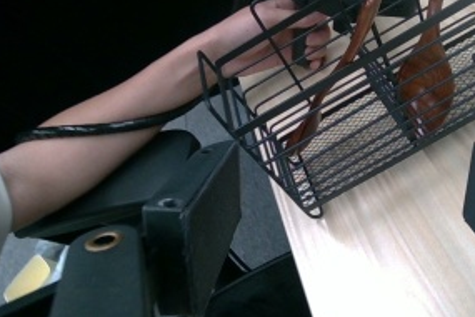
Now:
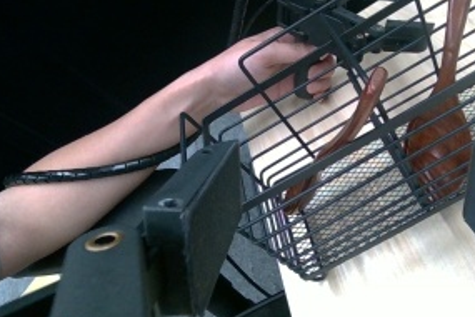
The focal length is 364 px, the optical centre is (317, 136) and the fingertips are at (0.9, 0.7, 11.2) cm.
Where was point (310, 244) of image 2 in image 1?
[310, 186]
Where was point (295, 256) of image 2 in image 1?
[296, 194]
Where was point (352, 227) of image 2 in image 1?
[346, 169]
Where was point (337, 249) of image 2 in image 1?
[333, 189]
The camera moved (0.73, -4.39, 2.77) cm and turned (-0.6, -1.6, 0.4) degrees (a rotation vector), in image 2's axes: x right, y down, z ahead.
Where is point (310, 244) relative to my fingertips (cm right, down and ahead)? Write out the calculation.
In image 1: (310, 186)
Lens distortion: small
Corrected for the turn = (310, 186) rotated by (0.6, 1.6, -0.4) degrees = (321, 182)
Parallax in y = 182 − 244 = -62 px
Pixels from centre = 182 − 136 = 46 px
Depth = (focal length × move down − pixels from centre × move ahead) / parallax = (364 × (-4.39) − 46 × 2.77) / (-62) = (-1597.96 − 127.42) / (-62) = -1725.38 / (-62) = 27.8 cm
Right of the camera = (x − centre x) × depth / focal length = (310 − 317) × 27.8 / 364 = -0.5 cm
Down from the camera = (y − centre y) × depth / focal length = (244 − 136) × 27.8 / 364 = 8.2 cm
Offset = (right, down, depth) − fingertips = (-0.5, 8.2, 27.8) − (0.9, 0.7, 11.2) = (-1.4, 7.5, 16.6) cm
Between the fingers? no
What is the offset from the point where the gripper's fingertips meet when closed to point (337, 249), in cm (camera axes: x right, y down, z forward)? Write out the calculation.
In image 1: (333, 189)
Lens distortion: small
Corrected for the turn = (333, 189) rotated by (0.6, 1.6, -0.4) degrees = (344, 185)
Parallax in y = 185 − 249 = -64 px
Pixels from centre = 185 − 136 = 49 px
Depth = (focal length × move down − pixels from centre × move ahead) / parallax = (364 × (-4.39) − 49 × 2.77) / (-64) = (-1597.96 − 135.73) / (-64) = -1733.69 / (-64) = 27.1 cm
Right of the camera = (x − centre x) × depth / focal length = (337 − 317) × 27.1 / 364 = 1.5 cm
Down from the camera = (y − centre y) × depth / focal length = (249 − 136) × 27.1 / 364 = 8.4 cm
Offset = (right, down, depth) − fingertips = (1.5, 8.4, 27.1) − (0.9, 0.7, 11.2) = (0.6, 7.7, 15.9) cm
Between the fingers? no
